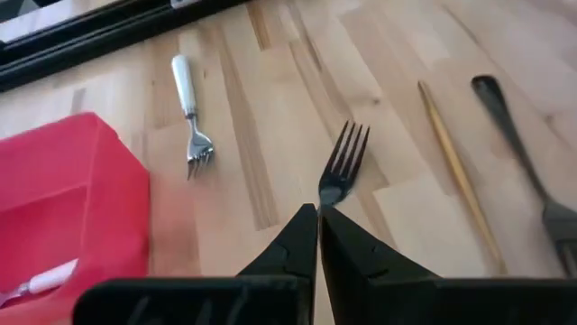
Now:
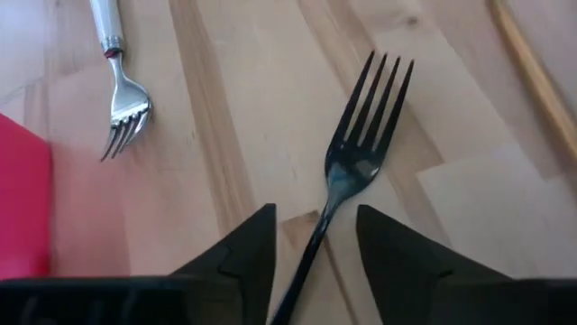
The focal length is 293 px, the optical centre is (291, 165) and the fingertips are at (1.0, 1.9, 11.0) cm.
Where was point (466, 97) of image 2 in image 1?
[404, 148]
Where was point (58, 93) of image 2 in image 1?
[153, 140]
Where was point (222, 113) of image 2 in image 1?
[257, 154]
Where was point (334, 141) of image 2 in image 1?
[324, 172]
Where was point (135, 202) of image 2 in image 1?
[202, 208]
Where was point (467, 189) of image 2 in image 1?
[402, 201]
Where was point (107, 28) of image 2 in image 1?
[186, 100]
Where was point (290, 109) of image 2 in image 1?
[299, 153]
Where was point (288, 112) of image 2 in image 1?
[297, 155]
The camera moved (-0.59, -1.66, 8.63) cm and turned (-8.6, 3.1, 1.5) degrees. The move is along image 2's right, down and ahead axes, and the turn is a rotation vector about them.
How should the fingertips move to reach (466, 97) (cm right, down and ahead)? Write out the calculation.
Same point in image 1: (404, 148)
Lens distortion: small
Corrected for the turn = (404, 148) rotated by (8.6, -3.1, -1.5) degrees = (387, 101)
Disparity in x = 387 - 466 = -79 px
Pixels from centre = 387 - 291 = 96 px
Depth = (focal length * move right - pixels from centre * move ahead) / disparity = (293 * (-0.59) - 96 * 8.63) / (-79) = (-172.87 - 828.48) / (-79) = -1001.35 / (-79) = 12.7 cm
Right of the camera = (x - centre x) * depth / focal length = (466 - 291) * 12.7 / 293 = 7.6 cm
Down from the camera = (y - centre y) * depth / focal length = (97 - 165) * 12.7 / 293 = -2.9 cm
Offset = (right, down, depth) - fingertips = (7.6, -2.9, 12.7) - (1.0, 1.9, 11.0) = (6.6, -4.8, 1.7) cm
Would the fingertips close on that exact spot? no
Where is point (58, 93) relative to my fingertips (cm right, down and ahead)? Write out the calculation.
Same point in image 1: (153, 140)
Lens distortion: small
Corrected for the turn = (153, 140) rotated by (8.6, -3.1, -1.5) degrees = (128, 97)
Disparity in x = 128 - 58 = 70 px
Pixels from centre = 128 - 291 = -163 px
Depth = (focal length * move right - pixels from centre * move ahead) / disparity = (293 * (-0.59) - (-163) * 8.63) / 70 = (-172.87 - (-1406.69)) / 70 = 1233.82 / 70 = 17.6 cm
Right of the camera: about -14.2 cm
Down from the camera: about -4.4 cm
Offset = (right, down, depth) - fingertips = (-14.2, -4.4, 17.6) - (1.0, 1.9, 11.0) = (-15.2, -6.3, 6.6) cm
Would the fingertips close on that exact spot? no
